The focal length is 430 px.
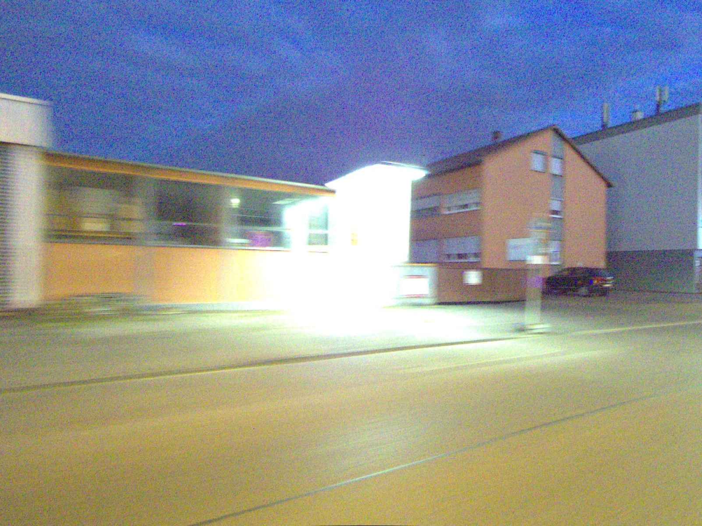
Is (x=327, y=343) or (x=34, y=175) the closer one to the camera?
(x=327, y=343)

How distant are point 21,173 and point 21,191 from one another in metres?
0.45

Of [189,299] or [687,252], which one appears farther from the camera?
[687,252]

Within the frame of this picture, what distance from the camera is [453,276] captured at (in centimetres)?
1917

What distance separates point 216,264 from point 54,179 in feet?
17.0

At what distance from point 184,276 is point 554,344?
1075cm

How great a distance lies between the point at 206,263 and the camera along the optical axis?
46.3ft

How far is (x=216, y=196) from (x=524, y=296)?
49.6 ft

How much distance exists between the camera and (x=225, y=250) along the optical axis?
1439 centimetres

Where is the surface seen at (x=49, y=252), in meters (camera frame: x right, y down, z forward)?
(-8.21, -0.27, 12.14)

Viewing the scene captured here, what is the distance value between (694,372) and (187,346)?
8864 mm

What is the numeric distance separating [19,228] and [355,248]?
9393 mm

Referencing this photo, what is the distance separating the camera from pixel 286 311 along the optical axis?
15199mm

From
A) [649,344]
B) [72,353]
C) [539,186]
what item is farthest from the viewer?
[539,186]

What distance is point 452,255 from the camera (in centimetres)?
2887

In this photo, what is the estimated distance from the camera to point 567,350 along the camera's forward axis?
8.47 m

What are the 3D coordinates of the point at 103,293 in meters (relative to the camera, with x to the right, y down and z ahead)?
(-7.10, 0.84, 12.73)

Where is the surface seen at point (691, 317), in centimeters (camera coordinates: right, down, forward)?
(1248, 192, 1534)

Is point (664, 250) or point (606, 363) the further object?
point (664, 250)

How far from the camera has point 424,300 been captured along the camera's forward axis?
18.2m

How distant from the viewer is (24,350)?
8.04 meters

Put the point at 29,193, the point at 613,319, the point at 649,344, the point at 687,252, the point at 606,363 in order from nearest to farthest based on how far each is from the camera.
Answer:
the point at 606,363 < the point at 649,344 < the point at 29,193 < the point at 613,319 < the point at 687,252

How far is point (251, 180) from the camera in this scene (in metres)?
14.3
